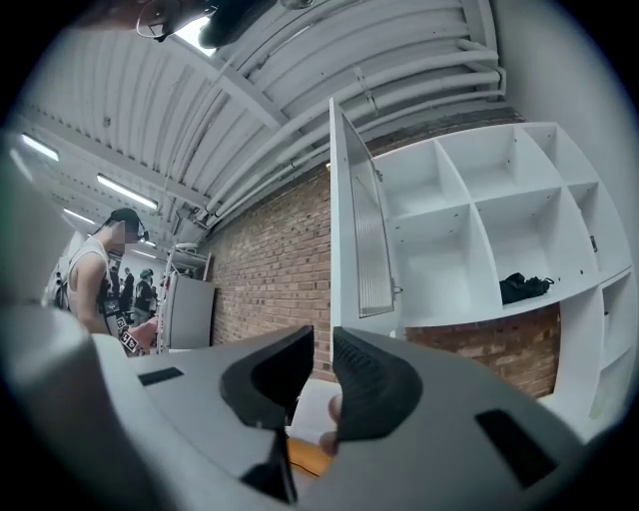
Q: How far into the scene is the spot at (202, 318), counting from the camera?
A: 1.478 meters
Q: What depth does the camera see the door at pixel (352, 240) at?
A: 0.204 meters
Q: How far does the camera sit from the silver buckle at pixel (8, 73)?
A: I can't answer that: there isn't a silver buckle in the photo.
